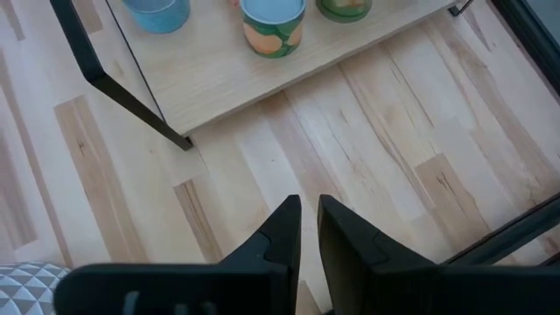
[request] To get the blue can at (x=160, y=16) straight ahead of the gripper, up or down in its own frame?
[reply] Up
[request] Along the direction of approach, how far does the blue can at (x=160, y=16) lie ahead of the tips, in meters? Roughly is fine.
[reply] 0.23 m
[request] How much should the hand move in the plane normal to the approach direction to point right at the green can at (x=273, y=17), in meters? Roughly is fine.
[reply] Left: 0.02 m, then up: 0.09 m
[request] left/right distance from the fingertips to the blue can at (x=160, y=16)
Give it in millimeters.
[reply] Left: 137 mm
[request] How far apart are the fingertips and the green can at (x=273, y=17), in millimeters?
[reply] 212 mm
